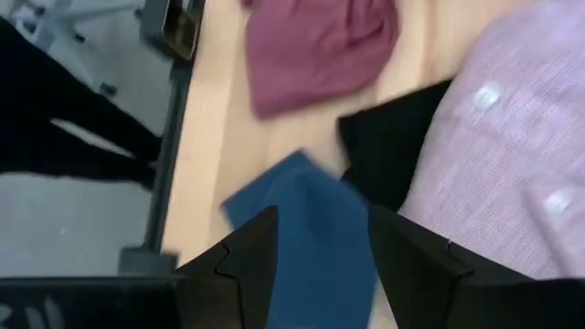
The black cloth @ (382, 132) sits 15 cm from the gripper's fingertips.
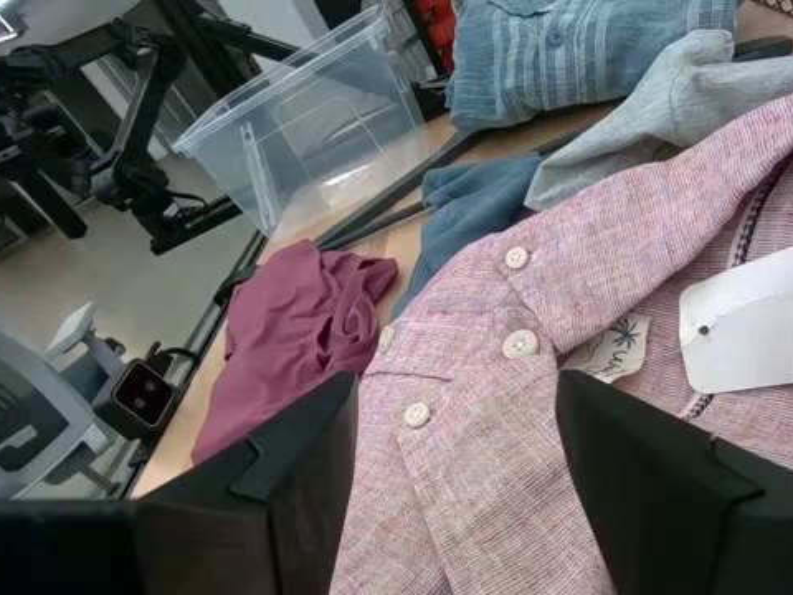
The teal cloth @ (476, 190) sits 32 cm from the gripper's fingertips.
